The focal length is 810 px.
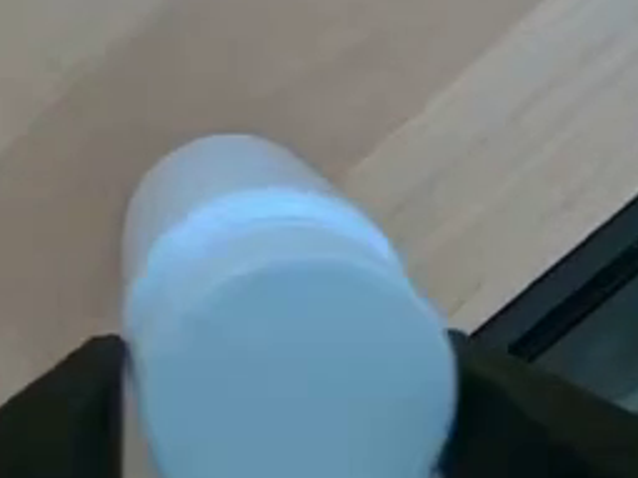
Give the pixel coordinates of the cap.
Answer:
(298,399)

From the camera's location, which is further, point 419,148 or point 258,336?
point 419,148

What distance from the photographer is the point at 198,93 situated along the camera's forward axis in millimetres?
156

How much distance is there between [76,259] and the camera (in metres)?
0.161

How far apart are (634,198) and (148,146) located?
4.00 inches

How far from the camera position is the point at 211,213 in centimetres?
10.2

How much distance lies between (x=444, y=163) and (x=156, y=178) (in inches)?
2.34

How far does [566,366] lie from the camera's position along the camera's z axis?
19.7 cm

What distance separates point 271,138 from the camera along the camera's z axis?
0.161 meters

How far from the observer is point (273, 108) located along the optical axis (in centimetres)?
16.0

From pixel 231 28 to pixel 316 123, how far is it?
2.5 cm

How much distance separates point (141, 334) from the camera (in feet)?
0.305

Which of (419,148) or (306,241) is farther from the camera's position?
(419,148)

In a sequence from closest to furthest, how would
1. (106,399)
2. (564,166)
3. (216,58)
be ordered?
(106,399)
(216,58)
(564,166)

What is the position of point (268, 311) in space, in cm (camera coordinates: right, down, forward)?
(-0.6, 0.8, 9.1)

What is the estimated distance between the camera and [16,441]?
0.071 meters

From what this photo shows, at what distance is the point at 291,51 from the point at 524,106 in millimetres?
49

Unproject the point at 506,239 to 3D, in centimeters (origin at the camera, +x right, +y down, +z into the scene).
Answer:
(3.8, 0.0, 17.8)
